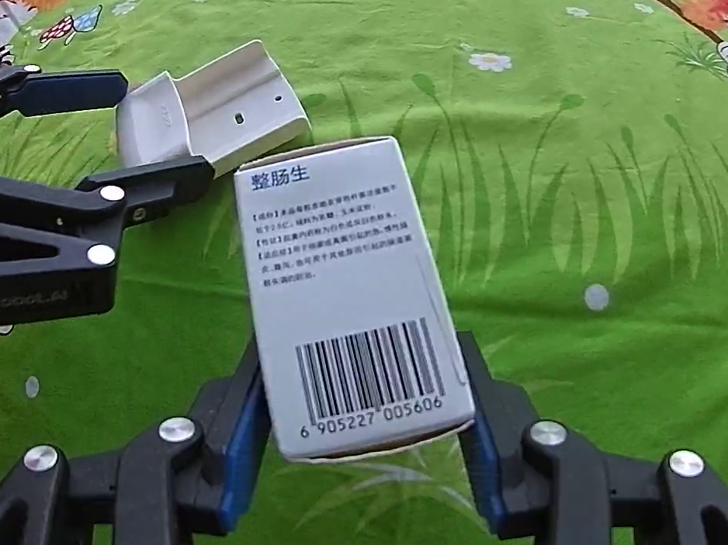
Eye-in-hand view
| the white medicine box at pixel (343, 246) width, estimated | 3.9 centimetres |
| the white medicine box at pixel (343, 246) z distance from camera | 10.1 centimetres |
